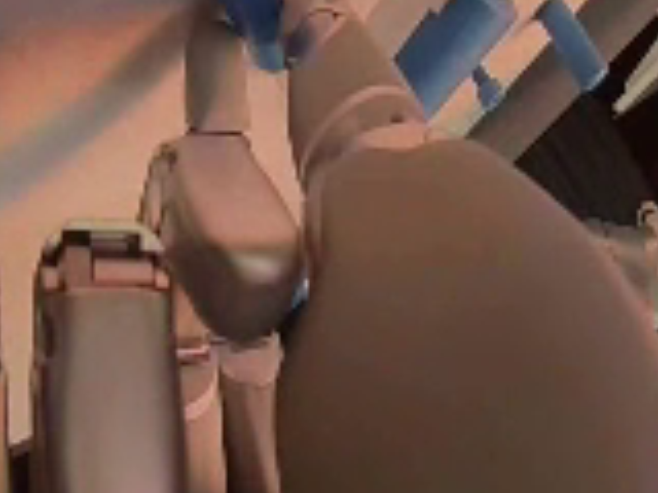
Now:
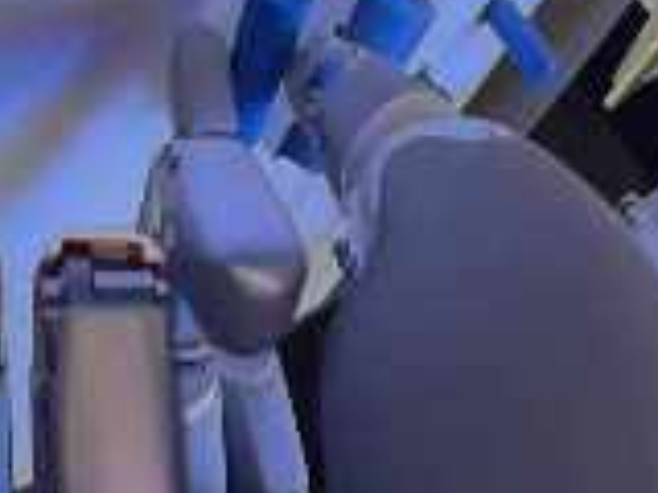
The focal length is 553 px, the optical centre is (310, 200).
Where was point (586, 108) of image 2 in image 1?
[595, 112]
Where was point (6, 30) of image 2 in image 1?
out of view
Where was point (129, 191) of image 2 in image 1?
hidden
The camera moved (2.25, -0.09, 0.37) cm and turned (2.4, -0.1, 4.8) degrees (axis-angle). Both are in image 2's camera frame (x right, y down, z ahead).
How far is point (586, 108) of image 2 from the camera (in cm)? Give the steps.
Match in image 1: (595, 112)
Lens distortion: too large to triangulate
Depth by eye ≈ 219.5 cm
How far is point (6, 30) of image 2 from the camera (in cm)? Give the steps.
Match in image 1: out of view, so can't triangulate
Depth by eye ≈ 10.0 cm
